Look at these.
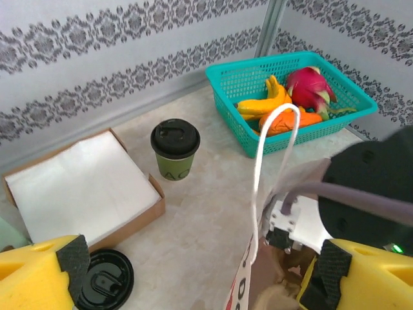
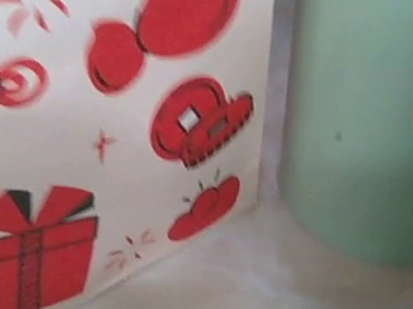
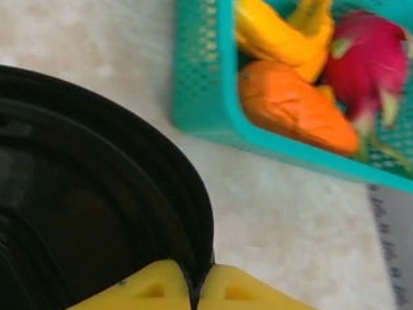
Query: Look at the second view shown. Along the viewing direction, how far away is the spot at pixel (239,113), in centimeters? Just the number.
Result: 23.9
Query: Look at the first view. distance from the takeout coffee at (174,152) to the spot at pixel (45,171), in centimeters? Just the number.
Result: 24.4
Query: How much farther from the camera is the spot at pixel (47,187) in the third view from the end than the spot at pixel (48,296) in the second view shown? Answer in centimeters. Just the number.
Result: 21.5
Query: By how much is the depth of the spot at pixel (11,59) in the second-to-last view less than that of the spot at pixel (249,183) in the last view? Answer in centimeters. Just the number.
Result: 34.7
